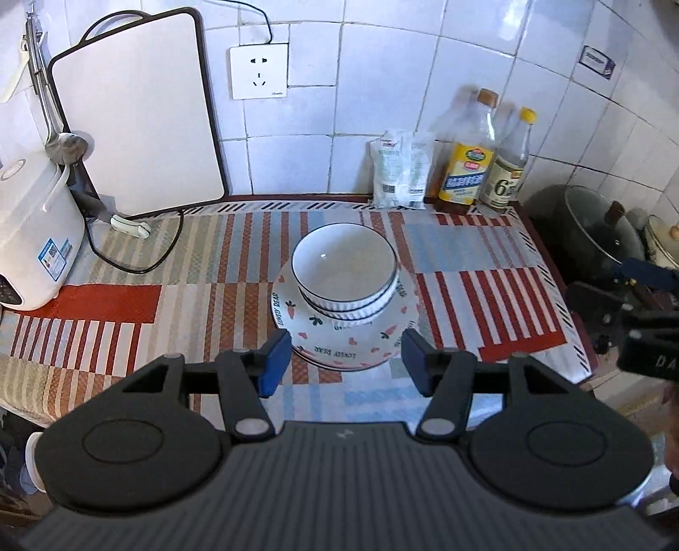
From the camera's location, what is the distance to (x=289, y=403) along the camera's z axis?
0.369 meters

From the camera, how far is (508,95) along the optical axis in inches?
18.39

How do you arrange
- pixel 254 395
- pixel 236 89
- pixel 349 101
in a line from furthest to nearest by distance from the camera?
pixel 349 101 > pixel 236 89 > pixel 254 395

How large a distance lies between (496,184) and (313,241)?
403mm

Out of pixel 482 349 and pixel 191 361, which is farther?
pixel 482 349

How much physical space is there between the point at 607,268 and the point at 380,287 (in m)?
0.499

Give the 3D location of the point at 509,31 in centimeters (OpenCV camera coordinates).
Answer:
(27.7, -38.3, 36.6)

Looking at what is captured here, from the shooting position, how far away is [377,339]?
16.11 inches

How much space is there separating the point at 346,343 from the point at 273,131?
0.366m

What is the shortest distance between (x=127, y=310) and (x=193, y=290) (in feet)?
0.396

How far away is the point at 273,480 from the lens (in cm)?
4.5

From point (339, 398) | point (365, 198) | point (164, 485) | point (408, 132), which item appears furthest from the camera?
point (365, 198)

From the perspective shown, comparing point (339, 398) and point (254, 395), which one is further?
point (339, 398)

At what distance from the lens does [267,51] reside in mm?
382

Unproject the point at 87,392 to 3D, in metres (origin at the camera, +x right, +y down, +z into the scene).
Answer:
(-0.378, 0.194, 0.326)

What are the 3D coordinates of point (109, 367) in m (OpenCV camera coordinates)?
(-0.346, 0.156, 0.358)

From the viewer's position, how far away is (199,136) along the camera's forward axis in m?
0.457

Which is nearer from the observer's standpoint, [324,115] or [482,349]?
[482,349]

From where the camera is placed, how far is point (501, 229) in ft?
1.994

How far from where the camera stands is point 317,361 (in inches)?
14.46

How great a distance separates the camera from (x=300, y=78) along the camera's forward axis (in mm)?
431

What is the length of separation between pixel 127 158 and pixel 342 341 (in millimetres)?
474

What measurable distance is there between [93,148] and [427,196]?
66.3 cm
